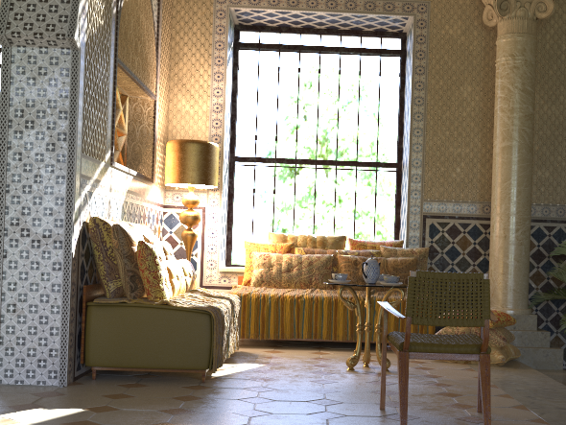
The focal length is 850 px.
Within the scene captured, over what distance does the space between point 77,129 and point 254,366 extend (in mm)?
3347

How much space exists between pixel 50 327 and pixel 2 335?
0.44 m

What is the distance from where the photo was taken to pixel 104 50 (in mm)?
9060

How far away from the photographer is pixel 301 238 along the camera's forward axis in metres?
12.6

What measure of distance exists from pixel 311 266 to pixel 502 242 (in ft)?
9.00

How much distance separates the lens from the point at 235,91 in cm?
1398

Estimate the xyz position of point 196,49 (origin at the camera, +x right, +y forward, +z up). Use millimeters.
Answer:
(-1298, 13052, 2454)

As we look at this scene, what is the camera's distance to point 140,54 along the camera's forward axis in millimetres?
10831

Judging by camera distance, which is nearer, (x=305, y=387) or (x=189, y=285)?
(x=305, y=387)

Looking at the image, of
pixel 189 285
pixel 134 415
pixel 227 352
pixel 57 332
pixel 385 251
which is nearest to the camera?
pixel 134 415

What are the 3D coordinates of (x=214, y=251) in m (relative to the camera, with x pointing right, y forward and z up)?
(-1.03, 12.91, -0.60)

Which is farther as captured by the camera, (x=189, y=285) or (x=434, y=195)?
(x=434, y=195)

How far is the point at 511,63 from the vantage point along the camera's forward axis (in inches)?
472

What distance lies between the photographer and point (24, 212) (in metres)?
7.96

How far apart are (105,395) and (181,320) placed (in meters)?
1.10

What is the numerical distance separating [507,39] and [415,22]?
5.13 feet

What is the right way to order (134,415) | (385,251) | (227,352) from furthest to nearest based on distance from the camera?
1. (385,251)
2. (227,352)
3. (134,415)

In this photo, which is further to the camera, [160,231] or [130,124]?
[160,231]

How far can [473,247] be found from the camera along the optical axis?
42.0 feet

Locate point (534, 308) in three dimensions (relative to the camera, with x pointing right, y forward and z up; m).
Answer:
(3.85, 12.72, -1.47)

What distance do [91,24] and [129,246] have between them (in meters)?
2.19

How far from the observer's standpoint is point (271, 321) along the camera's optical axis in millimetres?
11506

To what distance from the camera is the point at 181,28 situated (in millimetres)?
13085
